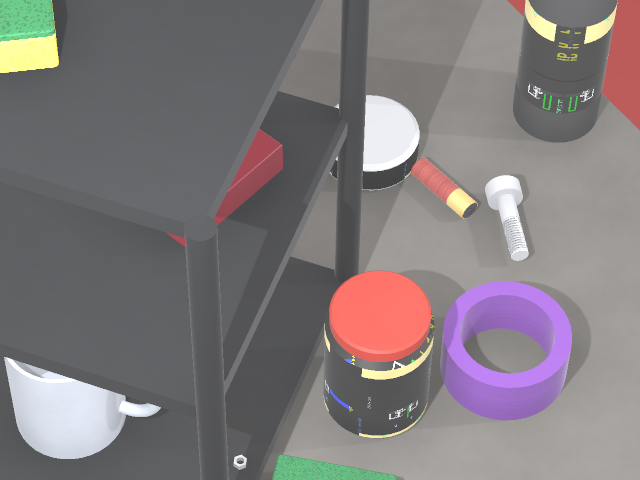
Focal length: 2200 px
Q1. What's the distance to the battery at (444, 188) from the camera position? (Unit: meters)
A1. Depth: 1.88m.

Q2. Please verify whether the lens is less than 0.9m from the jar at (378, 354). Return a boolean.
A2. false

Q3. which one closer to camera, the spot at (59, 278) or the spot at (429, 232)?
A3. The closer one is the spot at (59, 278).

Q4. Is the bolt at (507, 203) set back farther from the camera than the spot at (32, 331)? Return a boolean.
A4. true

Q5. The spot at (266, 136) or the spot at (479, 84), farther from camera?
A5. The spot at (479, 84) is further away.

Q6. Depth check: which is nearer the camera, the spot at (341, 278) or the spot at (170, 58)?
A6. It looks like the spot at (170, 58) is nearer.

